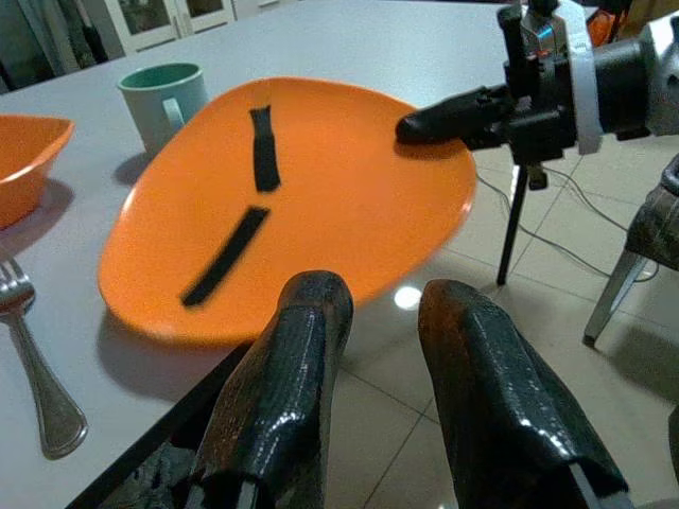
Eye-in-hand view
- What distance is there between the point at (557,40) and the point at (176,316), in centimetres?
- It's about 26 centimetres.
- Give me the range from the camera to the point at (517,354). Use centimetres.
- It's about 6 centimetres away.
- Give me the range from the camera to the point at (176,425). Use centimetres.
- That's 21 centimetres.
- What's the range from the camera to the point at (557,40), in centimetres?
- Roughly 24 centimetres from the viewpoint.
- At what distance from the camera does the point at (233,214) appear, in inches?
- 11 inches, roughly.
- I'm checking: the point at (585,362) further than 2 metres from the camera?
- Nope
